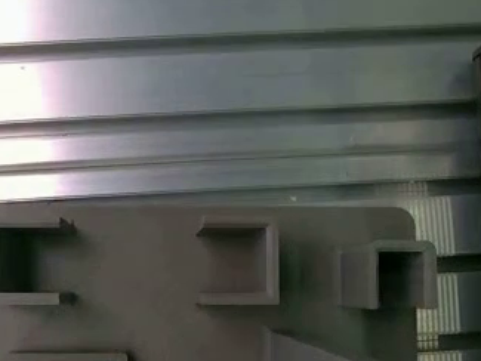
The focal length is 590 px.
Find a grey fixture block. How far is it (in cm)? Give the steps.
Location: (382, 262)
Opposite edges: (336, 275), (435, 272)
Size in pixels = √((435 − 336)² + (275 − 272)²) = 99 px
Actual size ≈ 4.7 cm
Depth = focal length × actual size / size in pixels = 590 × 4.7 / 99 = 28.0 cm
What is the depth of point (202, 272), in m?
0.290
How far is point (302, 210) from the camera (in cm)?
29.3
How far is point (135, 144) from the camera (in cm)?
29.8
